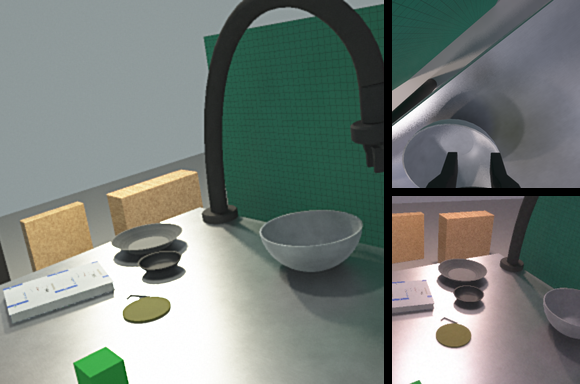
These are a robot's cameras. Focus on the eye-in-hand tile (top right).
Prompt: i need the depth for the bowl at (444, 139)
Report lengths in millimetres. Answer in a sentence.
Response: The z-distance from the camera to the bowl at (444, 139) is 337 mm.

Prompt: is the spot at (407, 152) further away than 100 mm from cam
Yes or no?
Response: yes

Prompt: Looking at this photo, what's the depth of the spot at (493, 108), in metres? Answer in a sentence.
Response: Along the camera's viewing axis, the spot at (493, 108) is 0.317 m out.

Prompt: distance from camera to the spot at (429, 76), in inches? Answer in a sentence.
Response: The depth of the spot at (429, 76) is 47.3 in.

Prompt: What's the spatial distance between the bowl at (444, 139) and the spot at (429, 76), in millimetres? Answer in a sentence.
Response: Measured in 3D, the distance from the bowl at (444, 139) to the spot at (429, 76) is 971 mm.

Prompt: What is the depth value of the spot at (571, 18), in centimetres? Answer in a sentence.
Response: The spot at (571, 18) has a depth from the camera of 26.1 cm.

